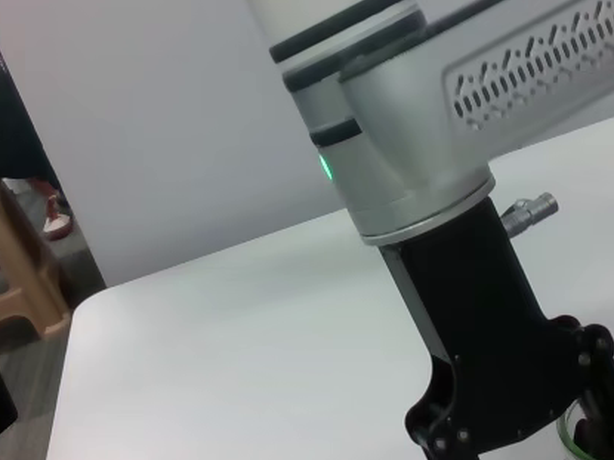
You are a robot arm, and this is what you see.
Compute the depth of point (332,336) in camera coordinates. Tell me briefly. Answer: Roughly 58.5 centimetres from the viewpoint.
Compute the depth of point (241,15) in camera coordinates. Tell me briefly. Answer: Approximately 71.6 centimetres.
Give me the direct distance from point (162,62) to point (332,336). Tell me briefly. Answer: 28.0 centimetres
